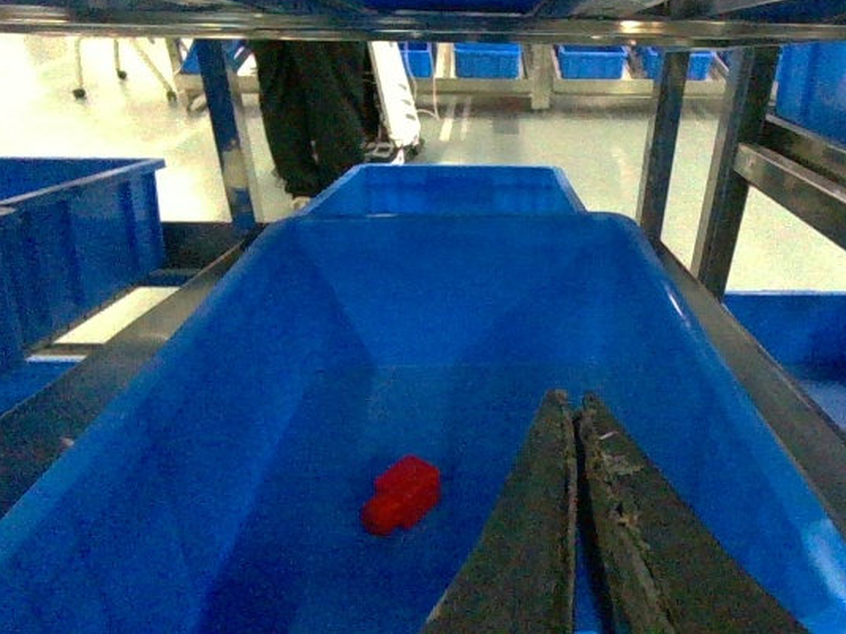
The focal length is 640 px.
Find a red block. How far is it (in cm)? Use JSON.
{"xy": [402, 494], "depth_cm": 45.1}
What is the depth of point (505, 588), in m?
0.064
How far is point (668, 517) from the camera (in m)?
0.072
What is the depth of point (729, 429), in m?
0.324
